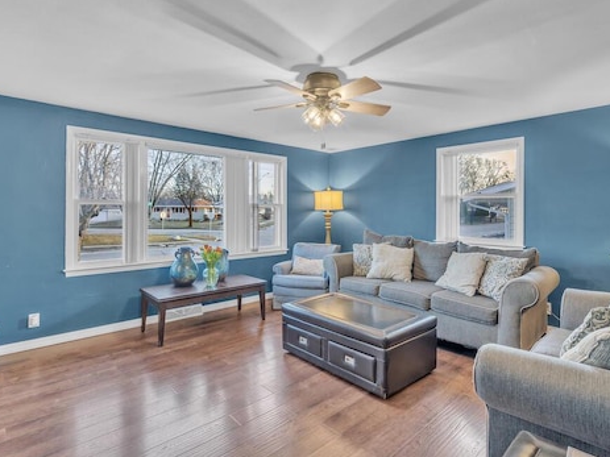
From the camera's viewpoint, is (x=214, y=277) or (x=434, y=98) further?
(x=214, y=277)

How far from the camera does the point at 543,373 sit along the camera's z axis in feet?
4.40

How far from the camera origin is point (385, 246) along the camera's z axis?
4327 millimetres

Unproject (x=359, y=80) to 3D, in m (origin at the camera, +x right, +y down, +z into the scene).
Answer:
(0.35, -0.96, 2.21)

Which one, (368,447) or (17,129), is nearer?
(368,447)

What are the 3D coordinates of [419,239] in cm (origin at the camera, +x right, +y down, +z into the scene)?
(165, 14, 495)

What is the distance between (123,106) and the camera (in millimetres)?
3560

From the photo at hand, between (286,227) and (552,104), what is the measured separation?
374cm

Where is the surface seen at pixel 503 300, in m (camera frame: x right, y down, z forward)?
(1.68, 0.60, 2.91)

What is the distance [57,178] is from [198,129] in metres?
1.63

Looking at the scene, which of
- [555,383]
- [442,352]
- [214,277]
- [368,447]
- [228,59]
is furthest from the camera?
[214,277]

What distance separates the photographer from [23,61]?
2.51m

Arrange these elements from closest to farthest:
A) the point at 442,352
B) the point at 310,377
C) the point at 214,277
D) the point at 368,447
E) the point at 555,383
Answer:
the point at 555,383 → the point at 368,447 → the point at 310,377 → the point at 442,352 → the point at 214,277

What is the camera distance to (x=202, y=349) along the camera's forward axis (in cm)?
343

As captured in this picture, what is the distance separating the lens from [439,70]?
253cm

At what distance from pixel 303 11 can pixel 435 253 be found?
3091 mm

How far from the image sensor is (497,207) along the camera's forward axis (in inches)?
168

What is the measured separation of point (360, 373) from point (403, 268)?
5.86 feet

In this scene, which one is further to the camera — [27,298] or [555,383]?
[27,298]

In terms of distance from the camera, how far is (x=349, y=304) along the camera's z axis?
3.26 meters

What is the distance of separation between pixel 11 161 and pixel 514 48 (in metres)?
4.30

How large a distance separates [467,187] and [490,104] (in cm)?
141

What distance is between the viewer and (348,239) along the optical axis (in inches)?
234
